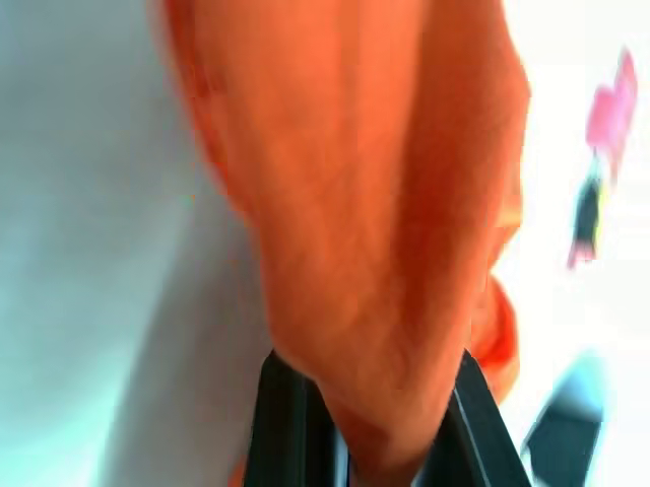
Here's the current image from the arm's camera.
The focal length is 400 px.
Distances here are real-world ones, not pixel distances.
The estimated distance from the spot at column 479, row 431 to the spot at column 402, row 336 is 2 centimetres.
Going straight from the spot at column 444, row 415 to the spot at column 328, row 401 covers 2 centimetres.
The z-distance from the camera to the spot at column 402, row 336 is 6 centimetres.
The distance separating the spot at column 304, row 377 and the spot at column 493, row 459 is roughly 3 centimetres.
